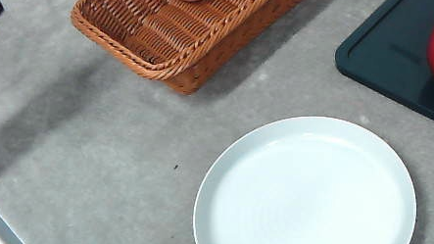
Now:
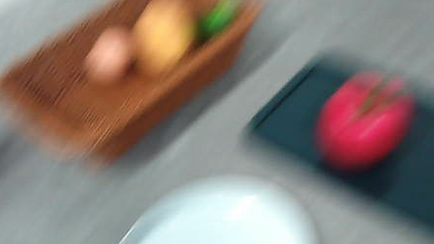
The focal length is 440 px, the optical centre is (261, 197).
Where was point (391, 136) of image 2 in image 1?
out of view
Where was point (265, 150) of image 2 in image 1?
[358, 79]
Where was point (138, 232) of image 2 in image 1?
[224, 164]
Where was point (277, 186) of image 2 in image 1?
[372, 119]
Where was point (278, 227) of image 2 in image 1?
[373, 165]
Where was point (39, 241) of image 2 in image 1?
[127, 169]
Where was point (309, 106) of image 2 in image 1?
[411, 28]
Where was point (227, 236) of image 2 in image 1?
[316, 172]
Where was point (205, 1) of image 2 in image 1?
out of view
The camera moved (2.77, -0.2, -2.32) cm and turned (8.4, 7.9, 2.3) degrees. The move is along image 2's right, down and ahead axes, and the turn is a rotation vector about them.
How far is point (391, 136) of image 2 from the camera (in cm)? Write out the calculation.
Same point in image 1: out of view, so can't triangulate
Depth ≈ 42.3 cm
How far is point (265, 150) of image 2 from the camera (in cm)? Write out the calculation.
Same point in image 1: (358, 79)
Lens distortion: small
Without the rotation = (358, 79) rotated by (-8.4, -7.9, -2.3) degrees = (291, 145)
Parallax in x = 291 - 265 = 26 px
Pixels from centre = 291 - 261 = 30 px
Depth = (focal length · move right - pixels from centre · move ahead) / parallax = (440 · 2.77 - 30 · (-2.32)) / 26 = (1218.8 - (-69.6)) / 26 = 1288.4 / 26 = 49.6 cm
